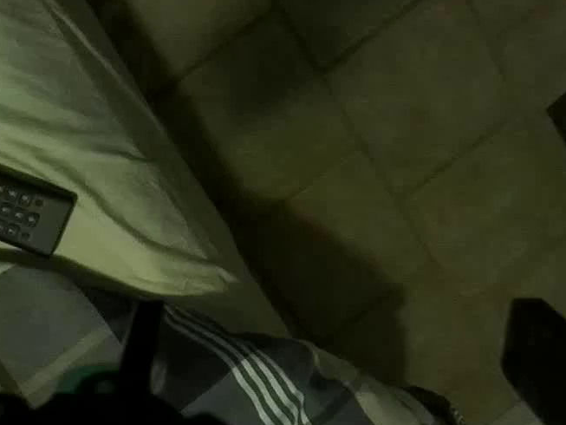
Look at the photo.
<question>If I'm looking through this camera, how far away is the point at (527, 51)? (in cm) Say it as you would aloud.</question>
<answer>One hundred thirty-three centimetres.</answer>
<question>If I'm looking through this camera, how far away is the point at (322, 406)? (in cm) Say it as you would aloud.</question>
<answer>Fifty centimetres.</answer>
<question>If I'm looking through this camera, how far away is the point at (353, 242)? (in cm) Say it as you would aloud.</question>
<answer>One hundred thirty-four centimetres.</answer>
